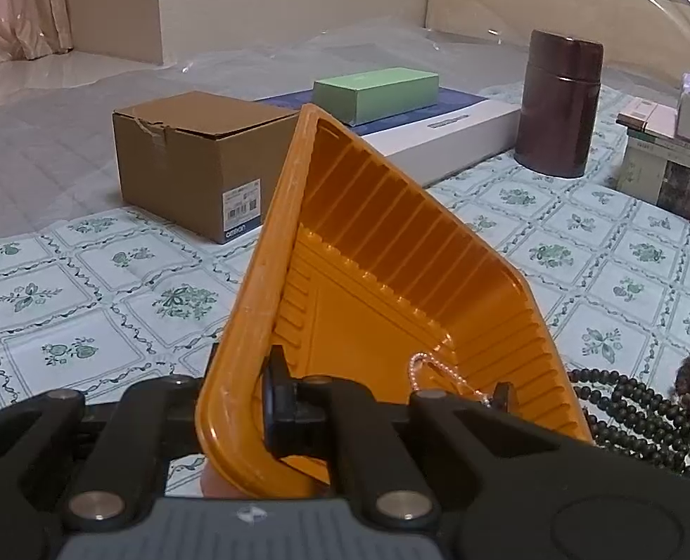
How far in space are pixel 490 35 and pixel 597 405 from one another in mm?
1832

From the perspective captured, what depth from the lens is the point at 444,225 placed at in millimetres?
353

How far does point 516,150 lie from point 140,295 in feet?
1.82

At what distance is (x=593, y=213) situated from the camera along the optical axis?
574mm

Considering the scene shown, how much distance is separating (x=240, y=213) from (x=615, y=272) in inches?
14.43

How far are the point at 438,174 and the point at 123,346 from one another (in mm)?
421

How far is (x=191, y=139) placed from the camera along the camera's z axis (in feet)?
1.41

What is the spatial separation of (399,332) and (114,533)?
0.29m

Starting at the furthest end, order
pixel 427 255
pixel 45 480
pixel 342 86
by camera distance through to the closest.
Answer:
pixel 342 86, pixel 427 255, pixel 45 480

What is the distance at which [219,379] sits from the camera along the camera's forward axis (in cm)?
10.7

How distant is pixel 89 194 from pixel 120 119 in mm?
108

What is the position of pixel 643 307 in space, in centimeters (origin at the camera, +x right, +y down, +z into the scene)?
(27.2, 3.1, 41.9)

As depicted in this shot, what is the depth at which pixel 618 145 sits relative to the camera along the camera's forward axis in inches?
31.68

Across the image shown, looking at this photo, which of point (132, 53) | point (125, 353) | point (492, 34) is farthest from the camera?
point (492, 34)

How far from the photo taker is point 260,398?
112 mm

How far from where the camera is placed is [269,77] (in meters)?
1.03

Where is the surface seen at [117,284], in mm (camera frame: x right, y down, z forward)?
(-182, 6, 394)

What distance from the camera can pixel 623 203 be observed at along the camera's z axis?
1.989 feet

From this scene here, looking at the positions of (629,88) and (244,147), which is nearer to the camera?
(244,147)

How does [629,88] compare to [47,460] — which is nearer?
[47,460]

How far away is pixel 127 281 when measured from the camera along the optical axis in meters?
0.40

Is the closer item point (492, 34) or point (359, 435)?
point (359, 435)

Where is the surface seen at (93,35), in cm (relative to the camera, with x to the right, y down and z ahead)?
(-78.8, -78.6, 140.8)
